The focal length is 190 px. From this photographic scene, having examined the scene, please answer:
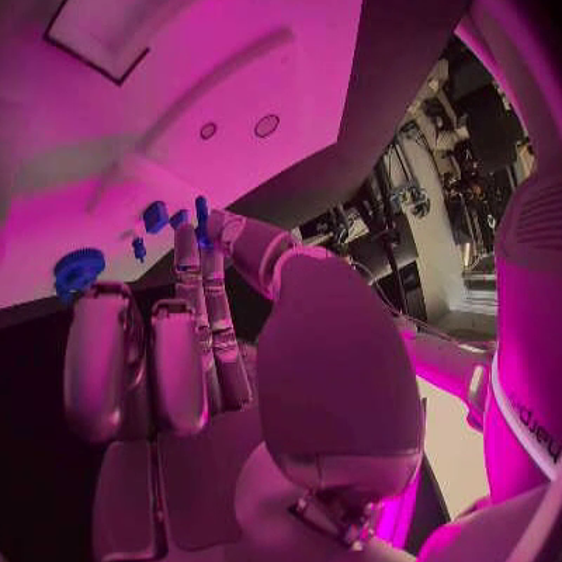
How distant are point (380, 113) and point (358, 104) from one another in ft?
0.183

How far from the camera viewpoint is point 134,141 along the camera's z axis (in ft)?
0.282

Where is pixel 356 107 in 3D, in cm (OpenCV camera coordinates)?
(8.9, -15.5, 17.5)

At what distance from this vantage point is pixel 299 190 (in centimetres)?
34.9

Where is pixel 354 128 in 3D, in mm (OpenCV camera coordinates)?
(102, -162, 216)

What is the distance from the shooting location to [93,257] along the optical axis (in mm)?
137

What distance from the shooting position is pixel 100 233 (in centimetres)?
12.9

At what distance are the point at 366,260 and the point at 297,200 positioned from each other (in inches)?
43.08

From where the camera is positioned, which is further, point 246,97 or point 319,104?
point 319,104

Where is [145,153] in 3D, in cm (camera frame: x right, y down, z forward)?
(-9.1, -7.4, 9.9)

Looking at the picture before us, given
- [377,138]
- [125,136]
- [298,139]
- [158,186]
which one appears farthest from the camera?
[377,138]

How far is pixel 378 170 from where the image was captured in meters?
0.549

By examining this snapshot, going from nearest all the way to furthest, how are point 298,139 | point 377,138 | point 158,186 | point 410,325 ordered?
point 158,186 < point 298,139 < point 377,138 < point 410,325

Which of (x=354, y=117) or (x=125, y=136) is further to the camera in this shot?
(x=354, y=117)

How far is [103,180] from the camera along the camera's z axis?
3.52 inches

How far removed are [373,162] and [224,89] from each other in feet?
1.272

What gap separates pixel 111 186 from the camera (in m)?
0.099

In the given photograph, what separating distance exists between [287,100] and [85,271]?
0.239m

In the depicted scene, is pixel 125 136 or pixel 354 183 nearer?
pixel 125 136

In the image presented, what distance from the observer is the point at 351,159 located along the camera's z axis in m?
0.315

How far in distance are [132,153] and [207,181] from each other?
85 mm

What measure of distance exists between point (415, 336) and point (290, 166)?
44.6 cm

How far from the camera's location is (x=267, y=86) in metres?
0.107
